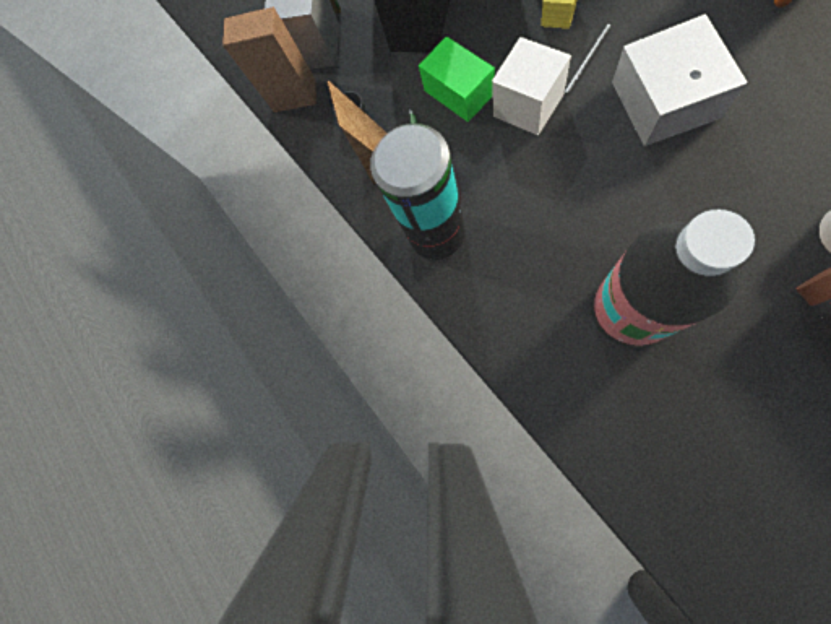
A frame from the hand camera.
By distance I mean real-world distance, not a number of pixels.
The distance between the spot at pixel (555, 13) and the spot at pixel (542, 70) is 97 millimetres.
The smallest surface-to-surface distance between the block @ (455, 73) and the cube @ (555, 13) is 85 millimetres.
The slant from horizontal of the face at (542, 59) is 0°.
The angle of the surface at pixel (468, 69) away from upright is 90°.
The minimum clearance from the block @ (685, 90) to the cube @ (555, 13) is 76 millimetres.
